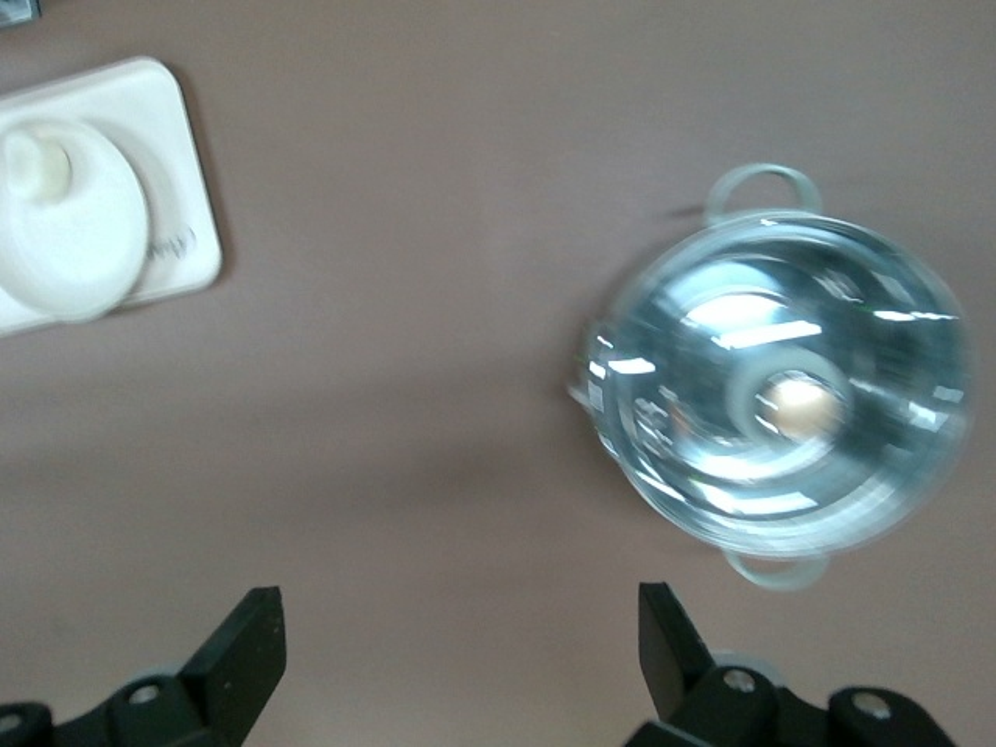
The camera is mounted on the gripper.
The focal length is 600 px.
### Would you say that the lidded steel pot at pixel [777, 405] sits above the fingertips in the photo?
Yes.

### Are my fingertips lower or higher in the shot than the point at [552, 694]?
Higher.

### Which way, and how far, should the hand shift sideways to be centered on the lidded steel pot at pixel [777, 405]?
Right 0.185m.

